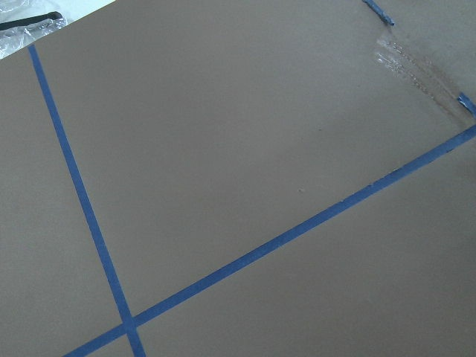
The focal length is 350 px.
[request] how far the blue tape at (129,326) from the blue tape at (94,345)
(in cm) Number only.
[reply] 3.7
